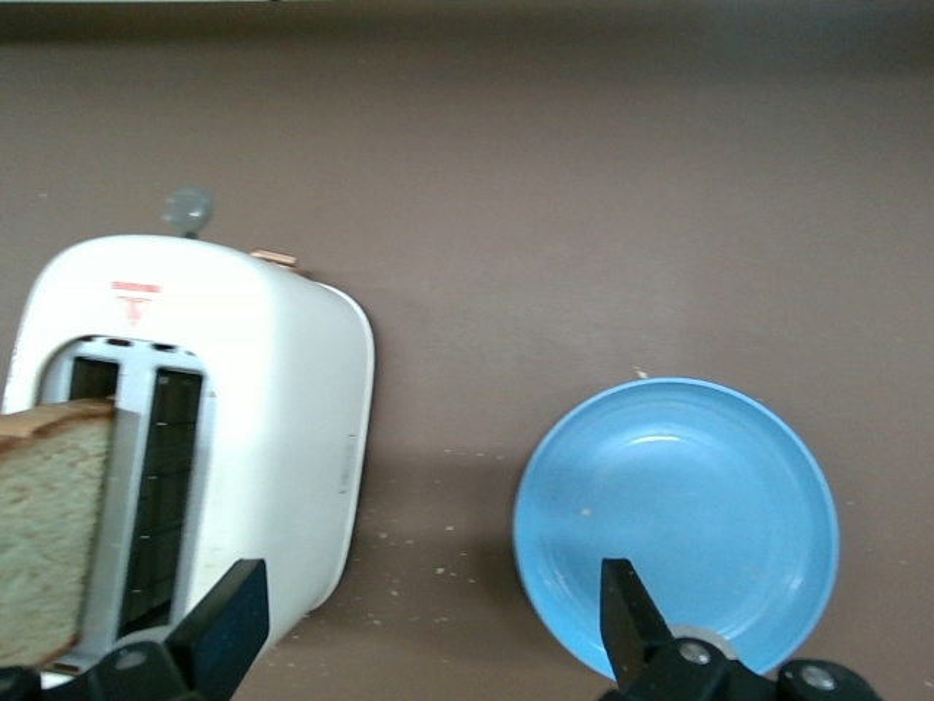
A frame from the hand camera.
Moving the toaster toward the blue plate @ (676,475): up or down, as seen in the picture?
down

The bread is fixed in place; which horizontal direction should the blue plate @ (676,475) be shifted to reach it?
left

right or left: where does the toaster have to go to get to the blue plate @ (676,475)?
right

